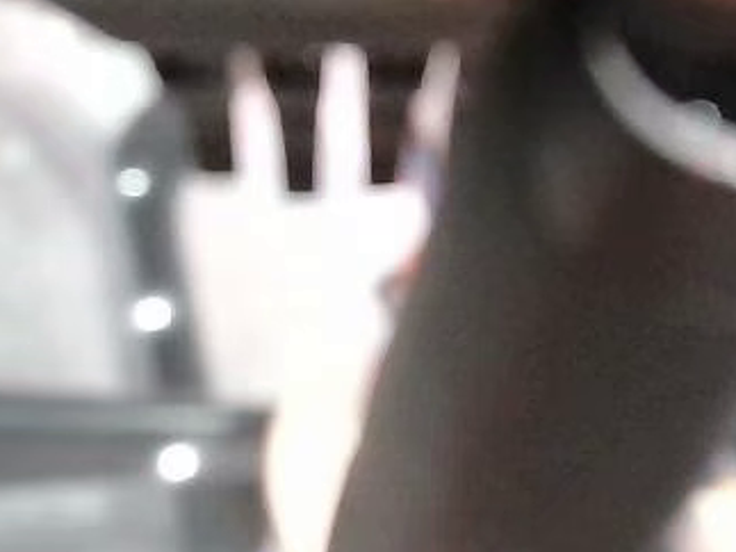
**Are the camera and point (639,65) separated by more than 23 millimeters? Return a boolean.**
True

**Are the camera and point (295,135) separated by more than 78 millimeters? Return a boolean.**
True

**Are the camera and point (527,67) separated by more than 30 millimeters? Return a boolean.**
True

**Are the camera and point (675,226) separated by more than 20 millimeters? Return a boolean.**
True

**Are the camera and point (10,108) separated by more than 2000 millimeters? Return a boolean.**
False

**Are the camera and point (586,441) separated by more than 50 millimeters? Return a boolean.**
True

